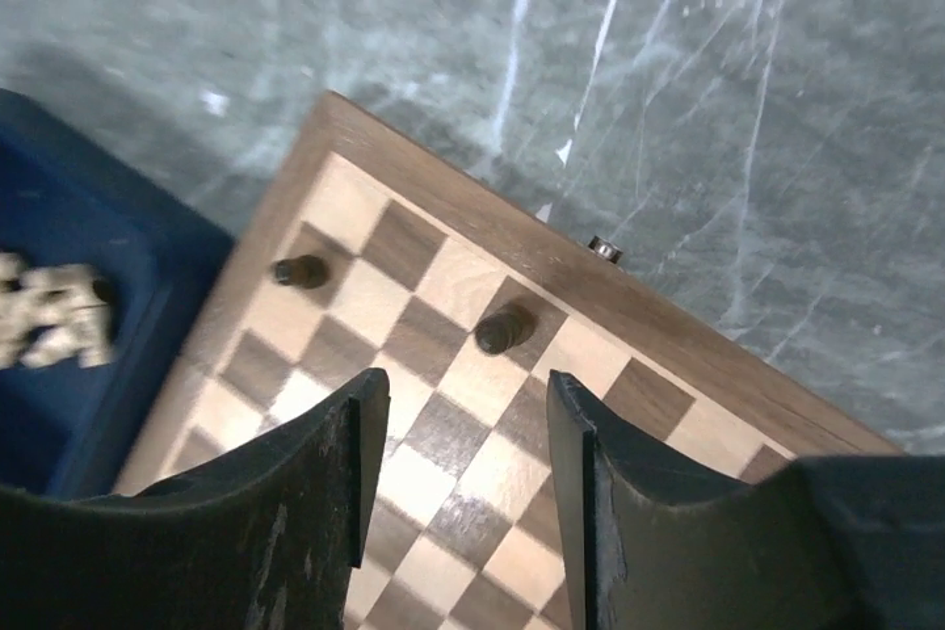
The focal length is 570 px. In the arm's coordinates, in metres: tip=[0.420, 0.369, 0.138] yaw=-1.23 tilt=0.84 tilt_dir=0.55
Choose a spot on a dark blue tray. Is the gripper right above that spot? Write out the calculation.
Dark blue tray: pixel (28, 427)
Spot straight below the gripper: (526, 345)
Gap right in the image ≈ -0.297 m
Gap up in the image ≈ -0.058 m
Image right, in the arm's axes = (cos(yaw), sin(yaw)) = (cos(-1.23), sin(-1.23)) = (0.334, -0.942)
Image up, in the arm's axes = (-sin(yaw), cos(yaw)) = (0.942, 0.334)
Move = gap right × image right + gap up × image up = -0.297 × (0.334, -0.942) + (-0.058) × (0.942, 0.334) = (-0.154, 0.260) m
New position = tip + move = (0.420, 0.369) + (-0.154, 0.260) = (0.266, 0.629) m
Length of the move = √((-0.154)² + 0.260²) = 0.302 m
Lined up (within 0.02 m)? 0.302 ≥ 0.02, so no
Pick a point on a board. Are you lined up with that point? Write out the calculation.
Board: pixel (435, 255)
Spot straight below the gripper: (526, 345)
Gap right in the image ≈ -0.041 m
Gap up in the image ≈ 0.038 m
Image right, in the arm's axes = (cos(yaw), sin(yaw)) = (cos(-1.23), sin(-1.23)) = (0.334, -0.942)
Image up, in the arm's axes = (-sin(yaw), cos(yaw)) = (0.942, 0.334)
Move = gap right × image right + gap up × image up = -0.041 × (0.334, -0.942) + 0.038 × (0.942, 0.334) = (0.022, 0.051) m
New position = tip + move = (0.420, 0.369) + (0.022, 0.051) = (0.442, 0.420) m
Length of the move = √(0.022² + 0.051²) = 0.056 m
Lined up (within 0.02 m)? 0.056 ≥ 0.02, so no
